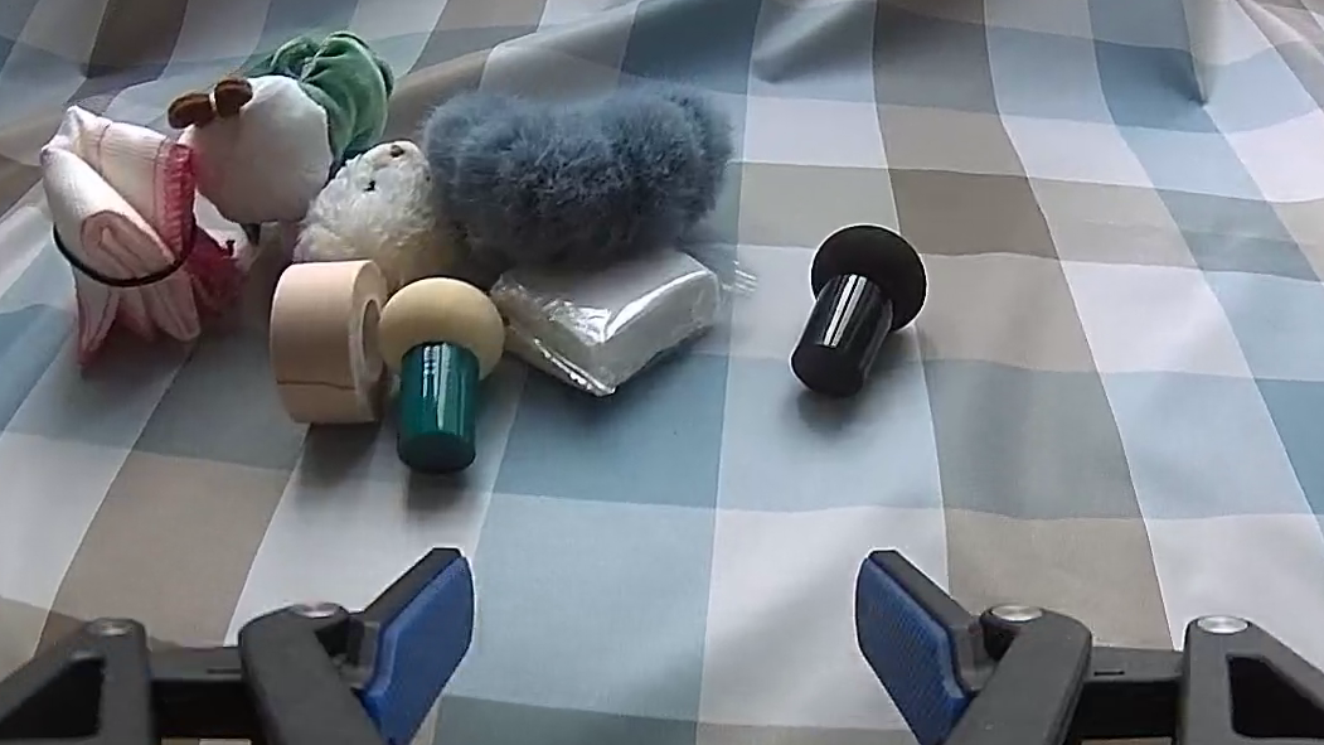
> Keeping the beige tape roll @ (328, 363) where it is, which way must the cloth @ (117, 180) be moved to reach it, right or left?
right
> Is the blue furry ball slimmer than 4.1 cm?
no
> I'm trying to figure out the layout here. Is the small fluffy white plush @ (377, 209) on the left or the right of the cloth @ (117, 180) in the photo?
right
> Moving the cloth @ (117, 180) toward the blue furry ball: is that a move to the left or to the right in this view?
right
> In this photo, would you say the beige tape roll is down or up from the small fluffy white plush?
down
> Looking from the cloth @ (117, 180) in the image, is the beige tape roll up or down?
down
